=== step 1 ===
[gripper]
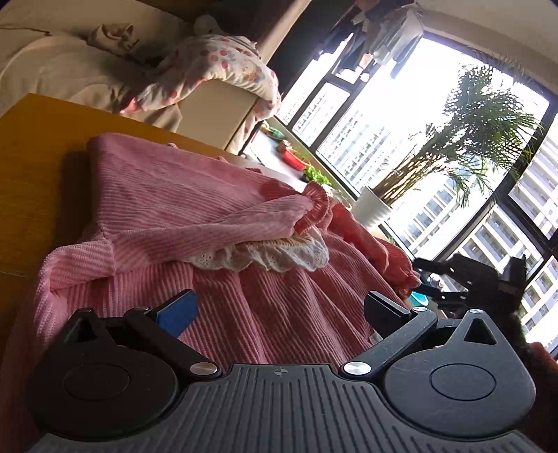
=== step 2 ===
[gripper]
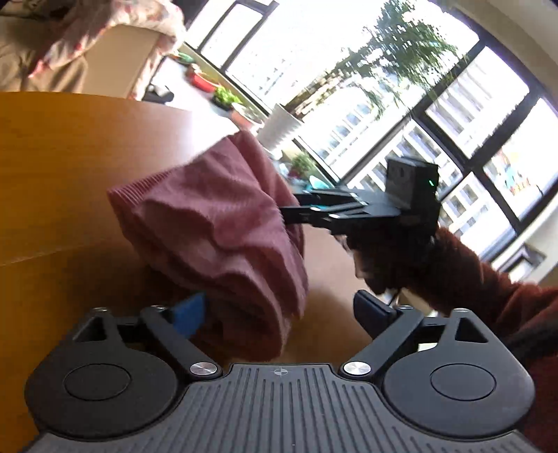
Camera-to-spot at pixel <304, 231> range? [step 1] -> 10.8 inches
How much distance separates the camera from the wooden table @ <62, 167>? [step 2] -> 7.0 inches
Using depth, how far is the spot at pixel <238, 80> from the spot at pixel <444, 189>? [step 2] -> 95.6 inches
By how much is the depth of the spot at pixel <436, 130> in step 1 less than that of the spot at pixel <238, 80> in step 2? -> 35.4 inches
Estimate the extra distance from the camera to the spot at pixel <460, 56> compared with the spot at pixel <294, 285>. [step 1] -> 56.2 inches
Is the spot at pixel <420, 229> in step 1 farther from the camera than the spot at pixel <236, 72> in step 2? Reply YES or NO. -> NO
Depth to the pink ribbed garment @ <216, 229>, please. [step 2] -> 6.0 inches
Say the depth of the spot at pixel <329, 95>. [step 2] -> 71.7 inches
